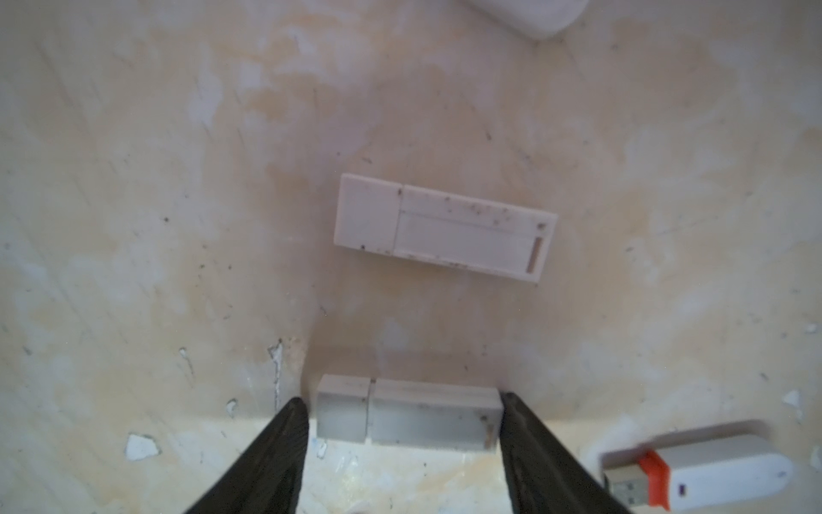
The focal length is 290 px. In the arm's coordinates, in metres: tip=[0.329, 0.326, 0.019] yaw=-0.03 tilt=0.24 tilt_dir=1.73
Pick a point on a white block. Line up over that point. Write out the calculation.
White block: at (418, 414)
Where the gripper would land: (402, 411)
Offset right in the picture ≈ 0.006 m
Offset up in the picture ≈ 0.004 m
Picture right, in the arm's axes = (cos(yaw), sin(yaw)) = (cos(-0.03), sin(-0.03)) = (1.000, -0.030)
Picture up, in the arm's axes = (-sin(yaw), cos(yaw)) = (0.030, 1.000)
Move = offset right · picture right + offset up · picture up = 0.006 · (1.000, -0.030) + 0.004 · (0.030, 1.000) = (0.006, 0.004) m
Target = tip + move = (0.329, 0.326) + (0.006, 0.004) = (0.335, 0.330) m
Distance to move = √(0.006² + 0.004²) = 0.007 m
Already lined up (within 0.02 m)? 0.007 < 0.02, so yes
